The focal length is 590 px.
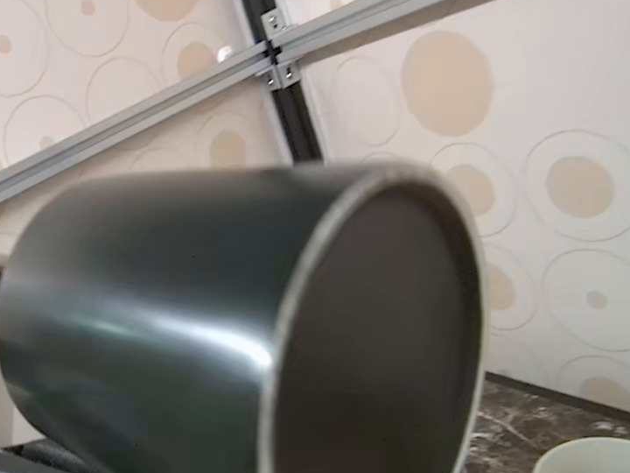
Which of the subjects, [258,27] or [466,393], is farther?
[258,27]

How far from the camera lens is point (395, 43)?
716mm

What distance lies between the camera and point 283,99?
2.742ft

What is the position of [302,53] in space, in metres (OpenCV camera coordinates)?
(-0.026, -0.212, 0.791)

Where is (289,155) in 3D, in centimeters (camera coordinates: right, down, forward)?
(-4.5, -10.5, 86.8)

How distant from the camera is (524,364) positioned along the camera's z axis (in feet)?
2.544

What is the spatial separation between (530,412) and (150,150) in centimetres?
50.5

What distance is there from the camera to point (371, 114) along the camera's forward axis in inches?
30.91

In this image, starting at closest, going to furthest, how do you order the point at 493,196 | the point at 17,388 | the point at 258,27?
the point at 17,388
the point at 493,196
the point at 258,27

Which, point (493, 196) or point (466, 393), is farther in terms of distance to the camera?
point (493, 196)

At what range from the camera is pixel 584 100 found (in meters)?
0.611

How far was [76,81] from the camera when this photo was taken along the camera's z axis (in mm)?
668

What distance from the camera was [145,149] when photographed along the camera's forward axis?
72.6cm

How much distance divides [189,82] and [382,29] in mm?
221

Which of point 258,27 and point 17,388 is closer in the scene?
point 17,388

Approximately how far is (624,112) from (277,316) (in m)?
0.567

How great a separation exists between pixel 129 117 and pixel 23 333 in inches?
23.58

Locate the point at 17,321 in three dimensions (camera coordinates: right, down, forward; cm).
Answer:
(-6.7, 1.8, 12.2)

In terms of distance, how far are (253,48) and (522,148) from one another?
33.4 cm

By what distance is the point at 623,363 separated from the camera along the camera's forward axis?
0.690 metres

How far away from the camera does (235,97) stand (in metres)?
0.807

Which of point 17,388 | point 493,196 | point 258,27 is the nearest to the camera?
point 17,388

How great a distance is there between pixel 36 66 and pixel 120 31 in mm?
115
